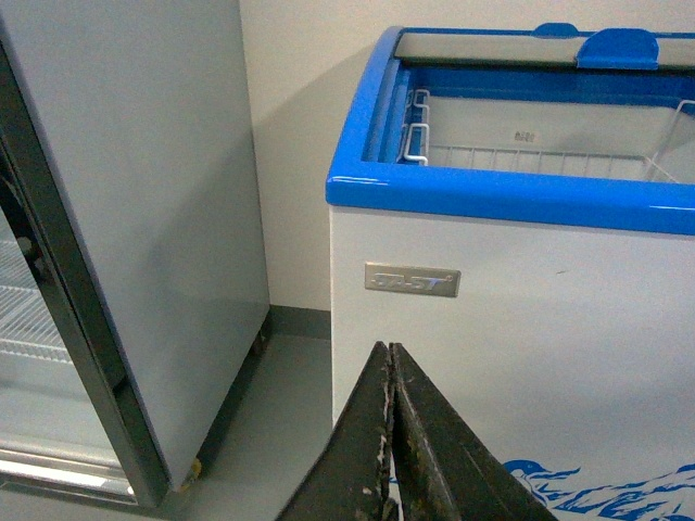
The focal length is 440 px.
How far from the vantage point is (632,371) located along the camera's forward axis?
0.346m

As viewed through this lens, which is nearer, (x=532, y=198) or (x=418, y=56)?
(x=532, y=198)

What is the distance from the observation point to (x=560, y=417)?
386 millimetres

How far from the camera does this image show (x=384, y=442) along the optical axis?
69 mm

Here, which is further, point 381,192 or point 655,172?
point 655,172

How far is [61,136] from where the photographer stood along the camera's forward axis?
0.453m

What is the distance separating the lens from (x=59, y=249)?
469mm

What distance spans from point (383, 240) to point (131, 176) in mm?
417

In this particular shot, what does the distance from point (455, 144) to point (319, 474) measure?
79.2cm

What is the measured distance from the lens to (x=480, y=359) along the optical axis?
36.1cm

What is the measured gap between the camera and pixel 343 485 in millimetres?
60

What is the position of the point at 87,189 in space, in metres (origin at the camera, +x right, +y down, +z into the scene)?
(-0.301, -0.090, 0.498)

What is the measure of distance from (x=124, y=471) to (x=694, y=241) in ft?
2.585

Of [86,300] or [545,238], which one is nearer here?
[545,238]

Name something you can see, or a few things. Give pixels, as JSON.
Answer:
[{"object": "tall grey glass-door cabinet", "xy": [129, 216]}]

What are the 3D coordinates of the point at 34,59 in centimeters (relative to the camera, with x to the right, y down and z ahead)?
(-30.1, -19.9, 41.2)

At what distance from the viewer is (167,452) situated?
743mm
